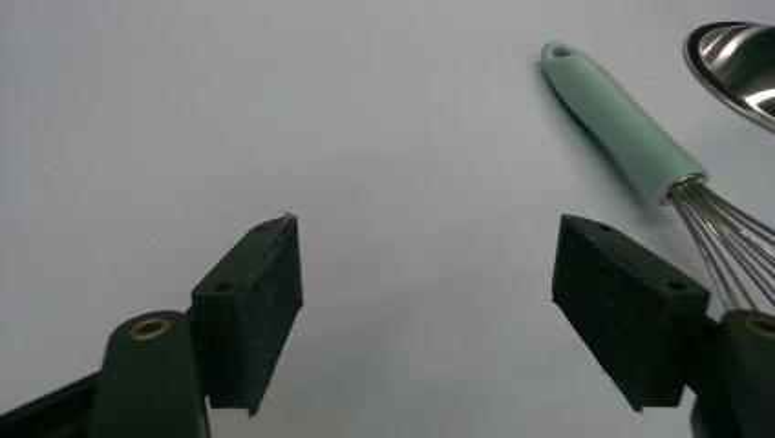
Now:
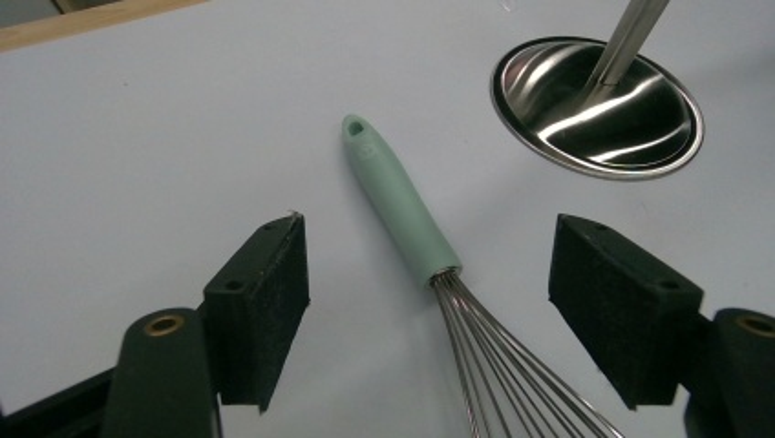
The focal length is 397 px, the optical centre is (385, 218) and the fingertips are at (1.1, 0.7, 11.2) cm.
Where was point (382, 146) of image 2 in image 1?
[596, 67]
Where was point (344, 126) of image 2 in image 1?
[545, 51]
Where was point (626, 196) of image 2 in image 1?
out of view
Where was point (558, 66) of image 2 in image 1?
[749, 41]
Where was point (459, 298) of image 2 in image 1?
[706, 210]
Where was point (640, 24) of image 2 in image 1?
out of view
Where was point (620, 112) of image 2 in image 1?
out of view
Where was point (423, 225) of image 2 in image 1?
[651, 136]
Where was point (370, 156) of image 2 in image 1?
[584, 72]
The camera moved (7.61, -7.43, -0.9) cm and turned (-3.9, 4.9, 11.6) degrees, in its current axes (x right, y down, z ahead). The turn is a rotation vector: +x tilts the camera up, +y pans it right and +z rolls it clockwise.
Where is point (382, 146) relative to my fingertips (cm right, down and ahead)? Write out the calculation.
Match in image 1: (596, 67)
Lens distortion: small
With the camera's turn undone = (596, 67) rotated by (3.9, -4.9, -11.6) degrees = (524, 5)
Disparity in x = 524 - 382 = 142 px
Pixels from centre = 524 - 385 = 139 px
Depth = (focal length * move right - pixels from centre * move ahead) / disparity = (397 * 7.61 - 139 * (-0.9)) / 142 = (3021.17 - (-125.1)) / 142 = 3146.27 / 142 = 22.2 cm
Right of the camera = (x - centre x) * depth / focal length = (382 - 385) * 22.2 / 397 = -0.2 cm
Down from the camera = (y - centre y) * depth / focal length = (146 - 218) * 22.2 / 397 = -4.0 cm
From the fingertips = (right, down, depth) - fingertips = (-0.2, -4.0, 22.2) - (1.1, 0.7, 11.2) = (-1.3, -4.7, 11.0) cm
Would closing now pinch that exact spot? no
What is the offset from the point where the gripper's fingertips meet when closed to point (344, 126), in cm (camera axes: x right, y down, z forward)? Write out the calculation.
Match in image 1: (545, 51)
Lens distortion: small
With the camera's turn undone = (545, 51) rotated by (3.9, -4.9, -11.6) degrees = (472, -3)
Disparity in y = -3 - 126 = -129 px
Pixels from centre = -3 - 218 = -221 px
Depth = (focal length * move down - pixels from centre * move ahead) / disparity = (397 * (-7.43) - (-221) * (-0.9)) / (-129) = (-2949.71 - 198.9) / (-129) = -3148.61 / (-129) = 24.4 cm
Right of the camera = (x - centre x) * depth / focal length = (344 - 385) * 24.4 / 397 = -2.5 cm
Down from the camera = (y - centre y) * depth / focal length = (126 - 218) * 24.4 / 397 = -5.7 cm
From the fingertips = (right, down, depth) - fingertips = (-2.5, -5.7, 24.4) - (1.1, 0.7, 11.2) = (-3.6, -6.4, 13.2) cm
Would closing now pinch that exact spot? no
